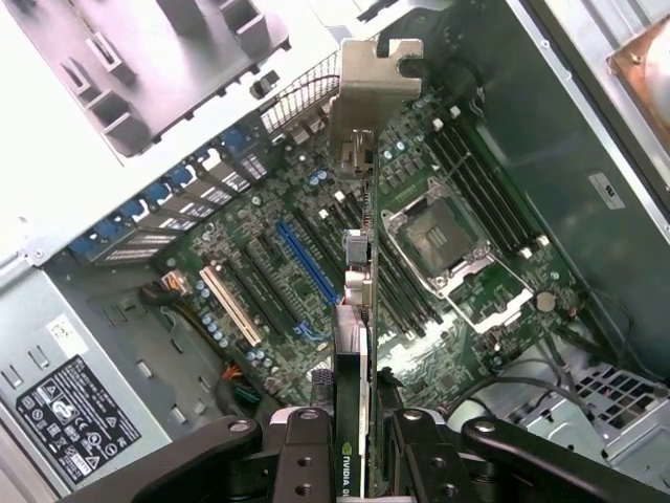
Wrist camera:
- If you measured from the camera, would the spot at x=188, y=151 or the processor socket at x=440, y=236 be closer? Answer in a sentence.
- It looks like the spot at x=188, y=151 is nearer.
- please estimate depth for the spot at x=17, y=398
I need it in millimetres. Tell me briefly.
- Roughly 247 millimetres.
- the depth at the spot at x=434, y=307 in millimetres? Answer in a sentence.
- I'd say 398 millimetres.
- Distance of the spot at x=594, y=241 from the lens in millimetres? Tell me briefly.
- About 342 millimetres from the camera.
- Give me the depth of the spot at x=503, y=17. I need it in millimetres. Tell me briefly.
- 260 millimetres from the camera.
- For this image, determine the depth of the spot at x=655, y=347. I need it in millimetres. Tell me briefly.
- Somewhere near 358 millimetres.
